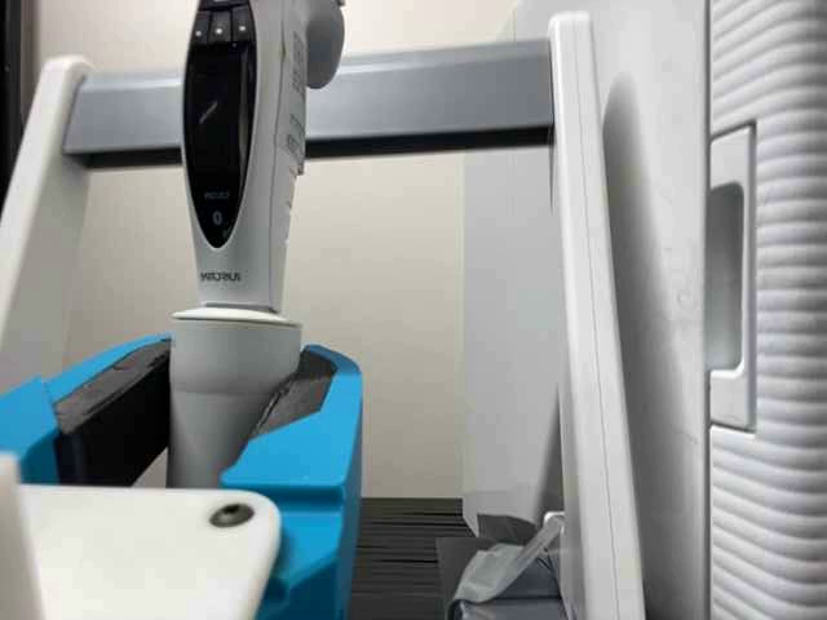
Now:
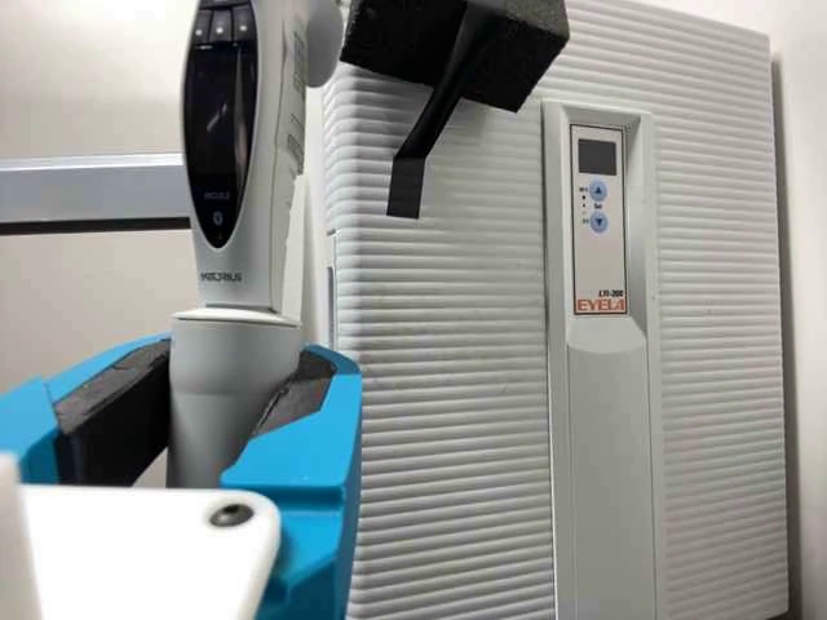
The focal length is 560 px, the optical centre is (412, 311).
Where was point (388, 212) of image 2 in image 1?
out of view
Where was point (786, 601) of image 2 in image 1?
out of view
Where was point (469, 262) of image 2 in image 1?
out of view
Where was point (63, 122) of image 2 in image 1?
hidden
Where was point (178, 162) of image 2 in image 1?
[458, 59]
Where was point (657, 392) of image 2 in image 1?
out of view
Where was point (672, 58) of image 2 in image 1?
out of view
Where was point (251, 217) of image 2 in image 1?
moved
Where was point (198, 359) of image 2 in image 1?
moved
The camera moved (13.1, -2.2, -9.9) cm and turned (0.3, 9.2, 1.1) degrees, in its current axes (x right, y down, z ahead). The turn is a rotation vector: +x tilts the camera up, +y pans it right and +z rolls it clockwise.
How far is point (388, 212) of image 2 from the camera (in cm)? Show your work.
In image 1: out of view, so can't triangulate
Depth: about 31.0 cm
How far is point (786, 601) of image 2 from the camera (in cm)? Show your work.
In image 1: out of view, so can't triangulate
Depth: about 38.5 cm
